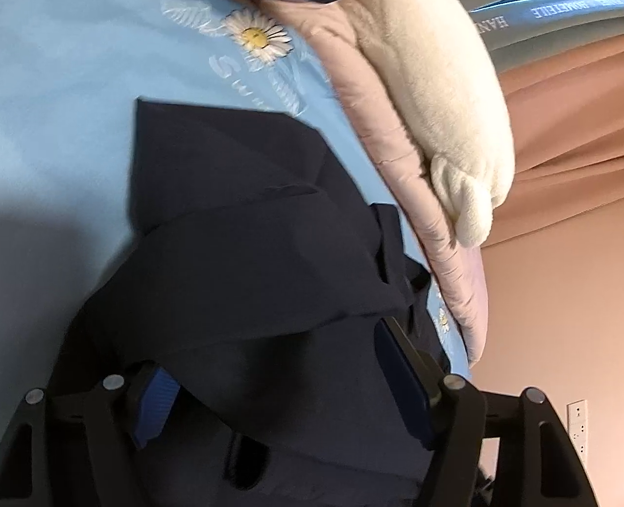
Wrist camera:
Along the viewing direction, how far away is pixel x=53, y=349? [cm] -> 7.5 centimetres
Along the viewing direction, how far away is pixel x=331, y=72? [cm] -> 30.4 centimetres
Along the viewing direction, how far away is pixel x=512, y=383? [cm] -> 91.4 centimetres
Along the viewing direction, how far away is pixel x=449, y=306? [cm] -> 59.7 centimetres
